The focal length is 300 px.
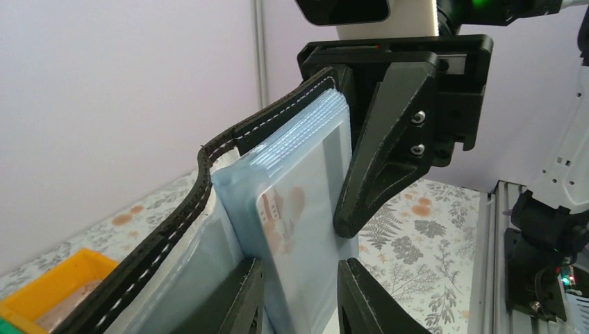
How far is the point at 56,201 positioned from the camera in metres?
0.569

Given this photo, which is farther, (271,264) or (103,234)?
(103,234)

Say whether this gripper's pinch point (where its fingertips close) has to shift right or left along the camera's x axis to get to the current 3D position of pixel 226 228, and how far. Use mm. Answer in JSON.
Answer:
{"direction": "left", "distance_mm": 21}

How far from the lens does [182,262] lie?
67 millimetres

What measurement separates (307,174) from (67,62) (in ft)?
2.061

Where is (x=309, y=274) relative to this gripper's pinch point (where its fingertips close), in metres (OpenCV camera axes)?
(0.003, 0.005, 0.014)

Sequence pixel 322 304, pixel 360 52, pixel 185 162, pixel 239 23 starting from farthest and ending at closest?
pixel 239 23 > pixel 185 162 > pixel 360 52 > pixel 322 304

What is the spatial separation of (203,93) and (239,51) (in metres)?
0.184

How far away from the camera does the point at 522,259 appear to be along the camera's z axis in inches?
19.22

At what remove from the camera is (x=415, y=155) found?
0.156m

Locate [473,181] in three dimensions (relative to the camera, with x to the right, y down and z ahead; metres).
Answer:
(0.473, 0.042, 0.794)

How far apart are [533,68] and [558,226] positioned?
1.305ft

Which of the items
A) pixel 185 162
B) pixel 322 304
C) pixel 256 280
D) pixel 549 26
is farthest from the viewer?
pixel 185 162

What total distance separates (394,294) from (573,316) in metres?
0.251

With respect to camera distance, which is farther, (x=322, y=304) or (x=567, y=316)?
(x=567, y=316)

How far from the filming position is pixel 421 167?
15.9cm

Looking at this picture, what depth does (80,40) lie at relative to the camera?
542 mm

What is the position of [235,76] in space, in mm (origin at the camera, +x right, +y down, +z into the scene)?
(-184, -270, 909)

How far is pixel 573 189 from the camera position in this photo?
1.293 ft

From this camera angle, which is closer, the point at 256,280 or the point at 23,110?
the point at 256,280

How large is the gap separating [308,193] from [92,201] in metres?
0.683

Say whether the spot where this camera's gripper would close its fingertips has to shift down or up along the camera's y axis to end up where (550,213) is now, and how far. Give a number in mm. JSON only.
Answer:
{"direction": "down", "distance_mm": 32}

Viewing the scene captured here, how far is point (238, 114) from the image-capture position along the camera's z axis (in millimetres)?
962

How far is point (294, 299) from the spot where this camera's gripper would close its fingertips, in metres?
0.014

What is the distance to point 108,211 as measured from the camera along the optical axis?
66.3 cm

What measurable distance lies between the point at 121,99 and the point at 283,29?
50.3 centimetres

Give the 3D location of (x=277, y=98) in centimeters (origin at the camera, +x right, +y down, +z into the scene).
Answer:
(-6.1, -22.7, 100.9)
